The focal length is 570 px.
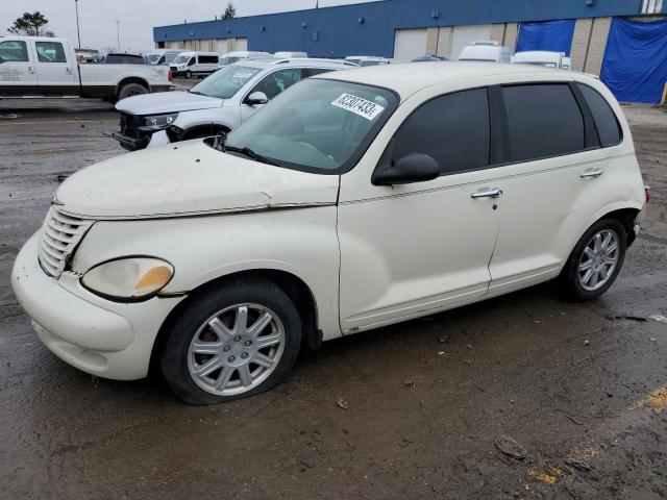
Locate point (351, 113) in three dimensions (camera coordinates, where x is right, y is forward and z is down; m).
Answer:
(0.12, 3.73, -0.89)

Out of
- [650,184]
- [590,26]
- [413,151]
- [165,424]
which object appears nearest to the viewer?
[165,424]

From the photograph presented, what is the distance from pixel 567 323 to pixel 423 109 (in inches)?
82.6

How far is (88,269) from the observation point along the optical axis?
2887 millimetres

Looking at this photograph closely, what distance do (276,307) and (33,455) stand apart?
4.50 ft

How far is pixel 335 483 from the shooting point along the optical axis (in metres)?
2.69

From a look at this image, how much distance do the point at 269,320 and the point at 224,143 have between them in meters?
1.54

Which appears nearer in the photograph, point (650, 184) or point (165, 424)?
point (165, 424)

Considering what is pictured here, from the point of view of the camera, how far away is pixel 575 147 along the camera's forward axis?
4309 mm

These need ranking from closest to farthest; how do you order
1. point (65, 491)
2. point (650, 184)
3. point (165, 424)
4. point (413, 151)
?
point (65, 491), point (165, 424), point (413, 151), point (650, 184)

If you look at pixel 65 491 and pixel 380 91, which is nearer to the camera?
pixel 65 491

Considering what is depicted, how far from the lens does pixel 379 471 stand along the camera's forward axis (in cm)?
278

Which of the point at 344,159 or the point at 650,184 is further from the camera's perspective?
the point at 650,184

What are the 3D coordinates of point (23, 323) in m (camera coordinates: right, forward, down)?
(-2.18, 4.03, 0.52)

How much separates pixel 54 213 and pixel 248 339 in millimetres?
1302

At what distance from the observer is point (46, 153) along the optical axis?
10.7m

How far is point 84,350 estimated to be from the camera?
2955 mm

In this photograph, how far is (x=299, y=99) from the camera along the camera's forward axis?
167 inches

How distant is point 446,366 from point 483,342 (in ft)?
1.60

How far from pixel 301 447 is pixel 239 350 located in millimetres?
625

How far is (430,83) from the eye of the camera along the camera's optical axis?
3713 millimetres

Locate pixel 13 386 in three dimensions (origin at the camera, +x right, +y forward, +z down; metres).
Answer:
(-1.83, 3.29, 0.78)

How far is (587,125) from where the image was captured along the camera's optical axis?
4.39m
